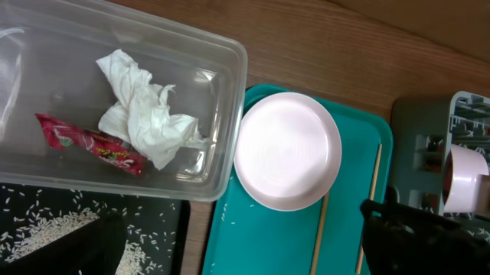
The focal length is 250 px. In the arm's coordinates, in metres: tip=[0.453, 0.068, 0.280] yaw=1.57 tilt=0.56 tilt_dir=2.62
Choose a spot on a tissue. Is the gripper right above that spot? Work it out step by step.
Tissue: at (136, 121)
Where the gripper would land: (188, 165)
Gap right in the image ≈ -0.066 m
Gap up in the image ≈ 0.058 m
Image right, in the arm's axes = (cos(yaw), sin(yaw)) = (cos(1.57), sin(1.57)) = (0.001, 1.000)
Image up, in the arm's axes = (-sin(yaw), cos(yaw)) = (-1.000, 0.001)
Move = gap right × image right + gap up × image up = -0.066 × (0.001, 1.000) + 0.058 × (-1.000, 0.001) = (-0.058, -0.066) m
Target = tip + move = (0.453, 0.068) + (-0.058, -0.066) = (0.395, 0.002) m
Length of the move = √((-0.058)² + (-0.066)²) = 0.088 m
Lined up (within 0.02 m)? 0.088 ≥ 0.02, so no
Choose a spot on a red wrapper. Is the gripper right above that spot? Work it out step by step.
Red wrapper: at (63, 134)
Where the gripper would land: (188, 165)
Gap right in the image ≈ -0.151 m
Gap up in the image ≈ 0.041 m
Image right, in the arm's axes = (cos(yaw), sin(yaw)) = (cos(1.57), sin(1.57)) = (0.001, 1.000)
Image up, in the arm's axes = (-sin(yaw), cos(yaw)) = (-1.000, 0.001)
Move = gap right × image right + gap up × image up = -0.151 × (0.001, 1.000) + 0.041 × (-1.000, 0.001) = (-0.041, -0.151) m
Target = tip + move = (0.453, 0.068) + (-0.041, -0.151) = (0.412, -0.083) m
Length of the move = √((-0.041)² + (-0.151)²) = 0.156 m
Lined up (within 0.02 m)? 0.156 ≥ 0.02, so no
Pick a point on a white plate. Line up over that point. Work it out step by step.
White plate: at (288, 155)
Where the gripper would land: (188, 165)
Gap right in the image ≈ 0.159 m
Gap up in the image ≈ 0.013 m
Image right, in the arm's axes = (cos(yaw), sin(yaw)) = (cos(1.57), sin(1.57)) = (0.001, 1.000)
Image up, in the arm's axes = (-sin(yaw), cos(yaw)) = (-1.000, 0.001)
Move = gap right × image right + gap up × image up = 0.159 × (0.001, 1.000) + 0.013 × (-1.000, 0.001) = (-0.013, 0.159) m
Target = tip + move = (0.453, 0.068) + (-0.013, 0.159) = (0.440, 0.227) m
Length of the move = √((-0.013)² + 0.159²) = 0.160 m
Lined up before moving (within 0.02 m)? 0.160 ≥ 0.02, so no
